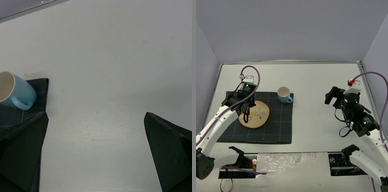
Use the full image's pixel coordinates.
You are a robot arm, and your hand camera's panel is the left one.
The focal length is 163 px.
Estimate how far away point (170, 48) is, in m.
0.39
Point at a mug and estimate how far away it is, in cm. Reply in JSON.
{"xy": [20, 95], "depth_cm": 39.1}
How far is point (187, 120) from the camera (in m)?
0.33
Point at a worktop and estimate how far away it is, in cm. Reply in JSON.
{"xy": [121, 56], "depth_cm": 42.7}
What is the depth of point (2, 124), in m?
0.47
